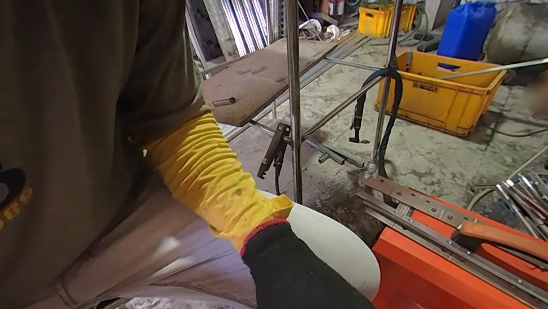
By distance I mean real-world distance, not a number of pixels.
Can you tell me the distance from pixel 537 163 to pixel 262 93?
4.039ft

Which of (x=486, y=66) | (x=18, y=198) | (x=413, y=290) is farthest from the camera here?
(x=486, y=66)

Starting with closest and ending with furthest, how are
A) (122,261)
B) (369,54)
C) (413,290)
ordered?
(122,261)
(413,290)
(369,54)

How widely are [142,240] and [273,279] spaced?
186 millimetres

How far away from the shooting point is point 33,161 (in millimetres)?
186

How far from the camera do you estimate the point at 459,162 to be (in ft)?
3.973

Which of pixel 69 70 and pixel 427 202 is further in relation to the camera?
pixel 427 202

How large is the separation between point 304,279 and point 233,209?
104 millimetres

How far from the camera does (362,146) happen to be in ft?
4.347

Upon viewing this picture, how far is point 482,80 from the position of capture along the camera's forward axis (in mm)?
1327

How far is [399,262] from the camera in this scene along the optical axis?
0.483 meters

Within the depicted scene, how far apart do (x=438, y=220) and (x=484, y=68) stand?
4.054ft

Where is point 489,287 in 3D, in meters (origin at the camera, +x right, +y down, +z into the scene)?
(0.341, 0.211, 0.416)

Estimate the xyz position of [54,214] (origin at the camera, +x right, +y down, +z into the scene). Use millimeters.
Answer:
(-180, 49, 215)

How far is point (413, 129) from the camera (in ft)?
4.856

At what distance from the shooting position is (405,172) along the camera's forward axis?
1.166 metres

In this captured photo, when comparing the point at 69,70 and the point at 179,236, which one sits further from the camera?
the point at 179,236

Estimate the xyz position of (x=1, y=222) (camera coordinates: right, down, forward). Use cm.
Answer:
(-18.7, 4.7, 18.0)

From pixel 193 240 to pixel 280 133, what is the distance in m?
0.428

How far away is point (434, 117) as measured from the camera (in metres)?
1.427

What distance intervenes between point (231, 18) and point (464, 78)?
1.885m

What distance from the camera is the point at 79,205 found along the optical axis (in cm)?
23.1

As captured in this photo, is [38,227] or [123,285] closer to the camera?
[38,227]
